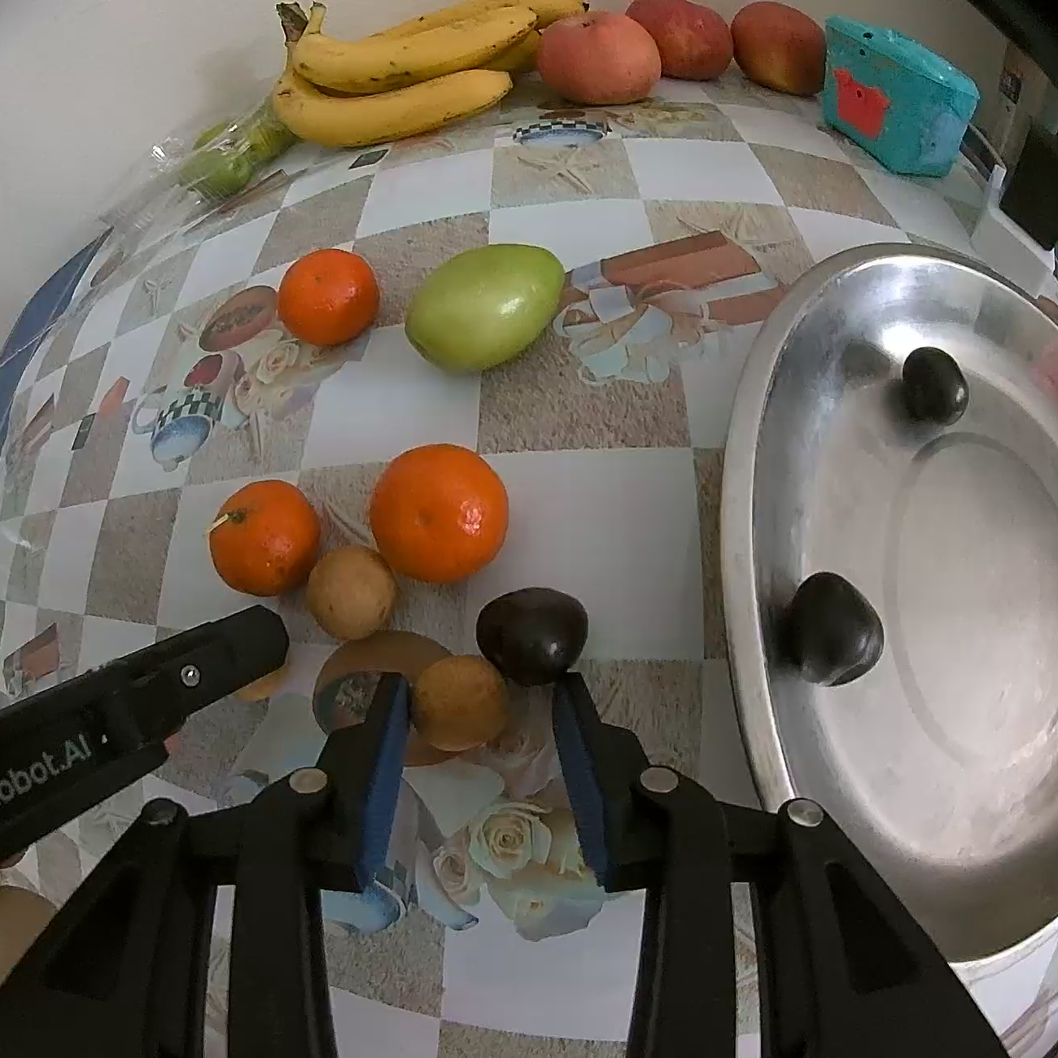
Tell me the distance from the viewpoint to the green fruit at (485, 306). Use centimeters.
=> ~13.3 cm
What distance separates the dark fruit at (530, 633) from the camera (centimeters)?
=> ~11.4 cm
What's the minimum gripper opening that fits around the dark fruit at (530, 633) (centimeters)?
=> ~2.7 cm
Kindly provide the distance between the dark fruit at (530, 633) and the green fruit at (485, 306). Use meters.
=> ~0.093 m
